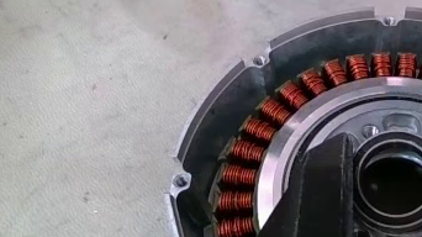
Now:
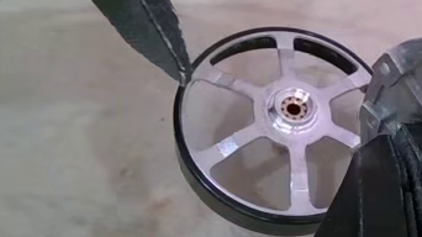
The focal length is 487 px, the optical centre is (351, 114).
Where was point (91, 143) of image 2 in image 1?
out of view
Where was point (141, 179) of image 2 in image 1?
out of view
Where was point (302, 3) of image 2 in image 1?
out of view
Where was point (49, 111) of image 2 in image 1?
out of view
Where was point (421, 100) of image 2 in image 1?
out of view
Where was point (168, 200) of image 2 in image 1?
out of view
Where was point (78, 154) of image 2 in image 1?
out of view
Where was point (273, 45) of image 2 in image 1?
out of view
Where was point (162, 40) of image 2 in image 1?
out of view
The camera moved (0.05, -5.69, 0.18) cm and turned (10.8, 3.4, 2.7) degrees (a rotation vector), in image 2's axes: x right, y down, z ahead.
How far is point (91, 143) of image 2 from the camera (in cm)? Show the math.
Same point in image 1: out of view, so can't triangulate
Depth ≈ 19.8 cm
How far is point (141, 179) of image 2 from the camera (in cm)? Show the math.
Same point in image 1: out of view, so can't triangulate
Depth ≈ 18.7 cm
